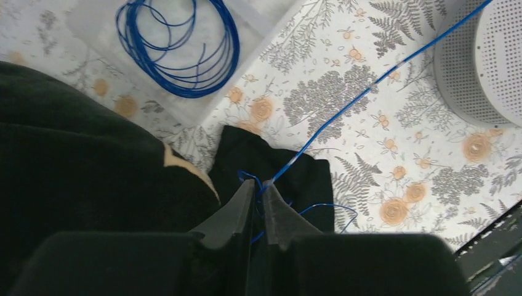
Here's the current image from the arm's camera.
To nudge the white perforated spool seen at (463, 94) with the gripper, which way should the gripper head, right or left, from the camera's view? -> Right
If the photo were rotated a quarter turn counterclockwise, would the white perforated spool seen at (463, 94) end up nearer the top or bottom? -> Top
